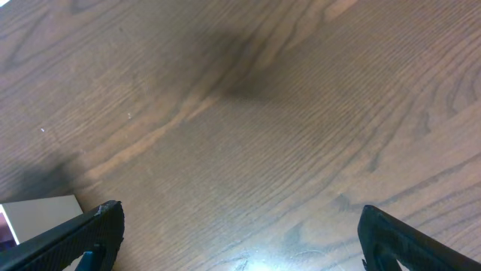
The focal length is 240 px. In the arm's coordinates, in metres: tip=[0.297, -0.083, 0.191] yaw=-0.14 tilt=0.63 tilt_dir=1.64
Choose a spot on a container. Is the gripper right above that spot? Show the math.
Container: pixel (37, 214)
Spot straight below the gripper: (264, 194)
Offset right in the image: about -0.239 m
Offset up in the image: about -0.021 m
Image right, in the arm's axes = (cos(yaw), sin(yaw)) = (cos(-0.14), sin(-0.14)) = (0.990, -0.140)
Image up, in the arm's axes = (-sin(yaw), cos(yaw)) = (0.140, 0.990)
Move = offset right * image right + offset up * image up = -0.239 * (0.990, -0.140) + (-0.021) * (0.140, 0.990) = (-0.240, 0.013) m
Goal = tip + move = (0.297, -0.083) + (-0.240, 0.013) = (0.057, -0.070) m
Distance to move = sqrt((-0.240)^2 + 0.013^2) = 0.240 m
Lined up (within 0.02 m)? 0.240 >= 0.02, so no
